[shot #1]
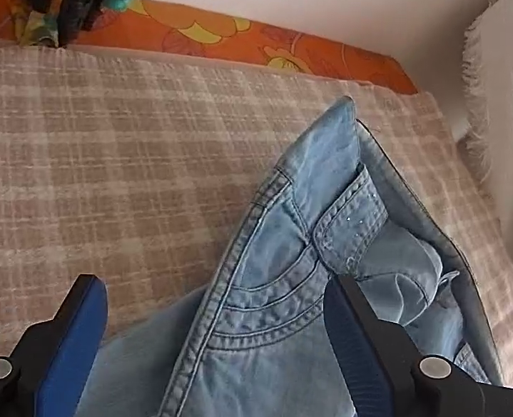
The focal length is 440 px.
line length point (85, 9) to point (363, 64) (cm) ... 40
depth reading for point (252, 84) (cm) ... 40
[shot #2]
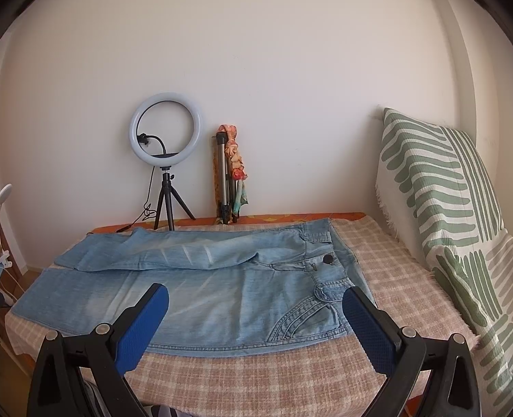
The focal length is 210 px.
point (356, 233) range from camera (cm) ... 62
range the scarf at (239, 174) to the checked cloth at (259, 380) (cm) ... 56
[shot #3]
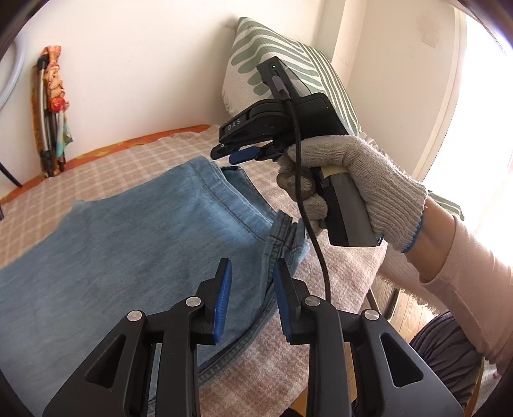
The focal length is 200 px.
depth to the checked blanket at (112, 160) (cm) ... 36
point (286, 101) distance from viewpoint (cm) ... 14
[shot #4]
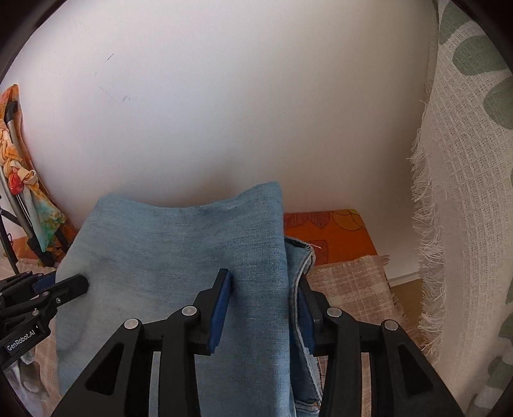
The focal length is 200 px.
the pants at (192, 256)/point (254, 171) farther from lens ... point (254, 171)
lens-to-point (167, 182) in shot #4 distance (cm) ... 21
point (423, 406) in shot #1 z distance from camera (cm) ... 7
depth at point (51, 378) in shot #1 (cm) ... 7
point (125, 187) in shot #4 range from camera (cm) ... 20
